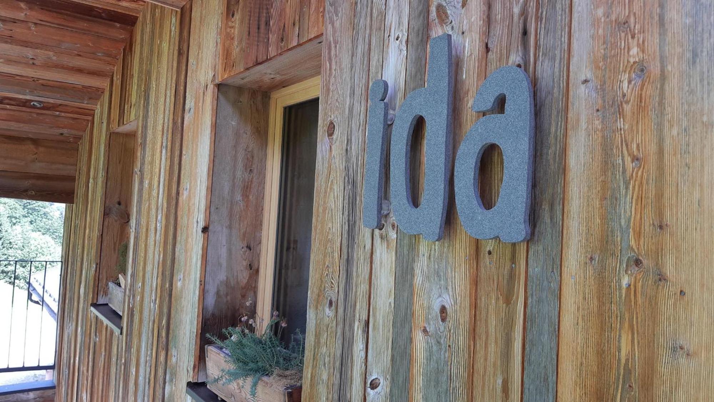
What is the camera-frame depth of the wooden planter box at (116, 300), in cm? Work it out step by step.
Opposite edges: (117, 284), (117, 313)
Actual span across the line of sight ≈ 18.8 cm
Span in pixels = 313 − 284 = 29 px
Focal length ≈ 540 px
Depth = focal length × actual span / span in pixels = 540 × 18.8 / 29 = 350.1 cm
